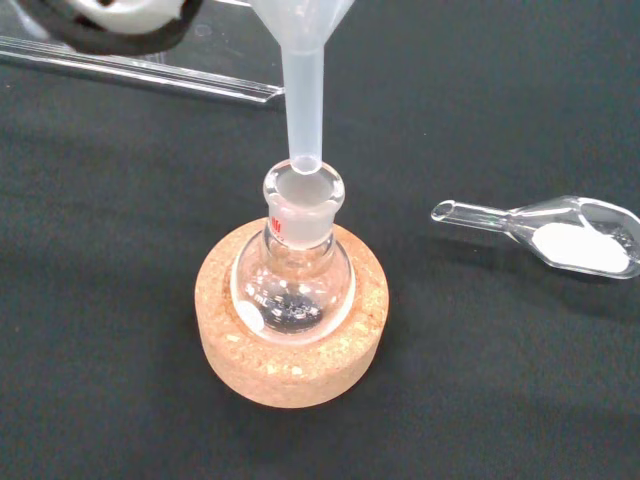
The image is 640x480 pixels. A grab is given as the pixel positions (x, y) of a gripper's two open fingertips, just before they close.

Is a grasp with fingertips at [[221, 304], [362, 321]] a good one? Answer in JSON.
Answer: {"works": false, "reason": "misses"}

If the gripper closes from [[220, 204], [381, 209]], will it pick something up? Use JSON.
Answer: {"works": true}

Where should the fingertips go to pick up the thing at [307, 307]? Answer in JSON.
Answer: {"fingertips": [[230, 204], [371, 218]]}

